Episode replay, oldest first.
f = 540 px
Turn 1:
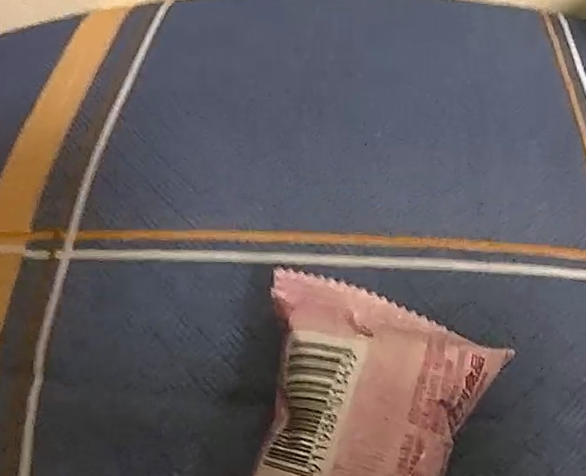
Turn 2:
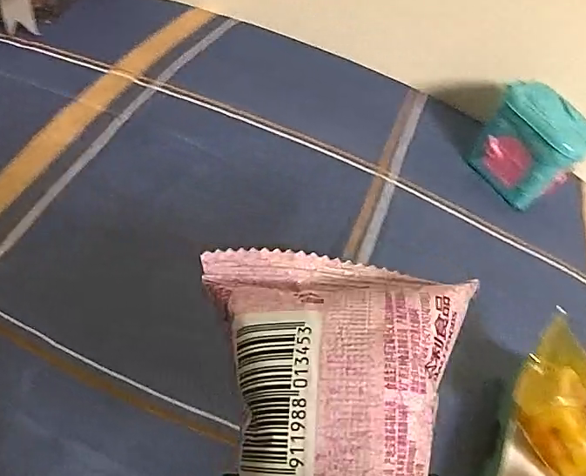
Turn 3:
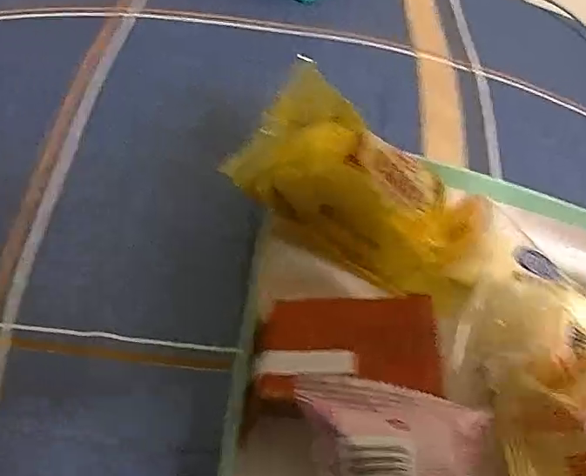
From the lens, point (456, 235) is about 22.0 cm away.
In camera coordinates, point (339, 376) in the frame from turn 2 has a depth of 10.0 cm.
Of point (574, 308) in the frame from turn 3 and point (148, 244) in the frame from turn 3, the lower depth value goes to point (574, 308) in the frame from turn 3.
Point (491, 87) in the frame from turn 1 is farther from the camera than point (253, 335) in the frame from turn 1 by 5.3 cm.
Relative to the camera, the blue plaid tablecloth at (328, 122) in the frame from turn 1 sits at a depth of 20.3 cm.
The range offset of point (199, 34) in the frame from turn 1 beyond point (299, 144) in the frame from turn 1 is 4.4 cm.
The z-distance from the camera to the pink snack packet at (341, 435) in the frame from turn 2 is 9.4 cm.
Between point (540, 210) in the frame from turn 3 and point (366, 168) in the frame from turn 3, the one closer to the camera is point (366, 168) in the frame from turn 3.
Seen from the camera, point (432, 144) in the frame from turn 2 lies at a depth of 46.2 cm.
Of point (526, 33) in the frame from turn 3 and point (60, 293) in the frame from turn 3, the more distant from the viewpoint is point (526, 33) in the frame from turn 3.
